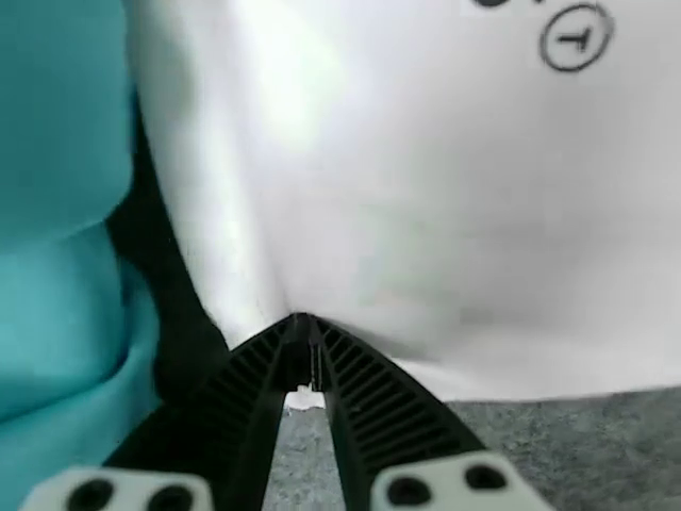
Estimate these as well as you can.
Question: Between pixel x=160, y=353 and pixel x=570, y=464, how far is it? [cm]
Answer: about 13.8 centimetres

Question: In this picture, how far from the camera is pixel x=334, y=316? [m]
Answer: about 0.125 metres

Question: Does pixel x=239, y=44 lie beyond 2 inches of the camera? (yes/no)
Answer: yes

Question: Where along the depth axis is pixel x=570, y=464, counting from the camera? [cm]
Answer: about 16.3 centimetres

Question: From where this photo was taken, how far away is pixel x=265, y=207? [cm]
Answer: about 10.9 centimetres

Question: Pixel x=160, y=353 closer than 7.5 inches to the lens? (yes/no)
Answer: yes

